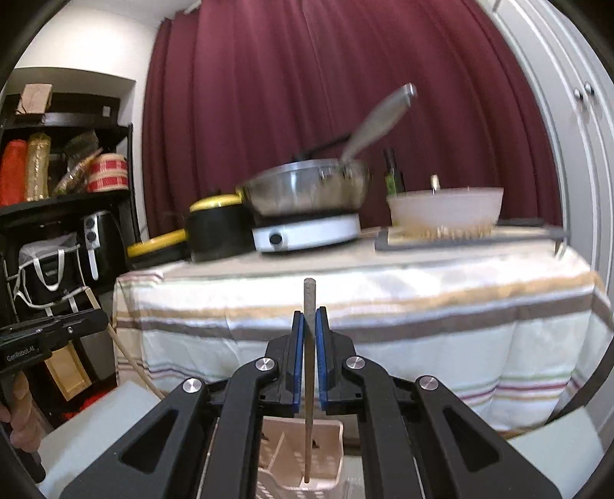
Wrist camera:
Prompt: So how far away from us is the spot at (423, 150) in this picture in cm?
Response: Roughly 69.8 centimetres.

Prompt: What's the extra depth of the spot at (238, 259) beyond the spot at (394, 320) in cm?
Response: Approximately 30.2 centimetres.

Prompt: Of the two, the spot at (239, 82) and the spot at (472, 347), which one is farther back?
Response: The spot at (239, 82) is the more distant one.

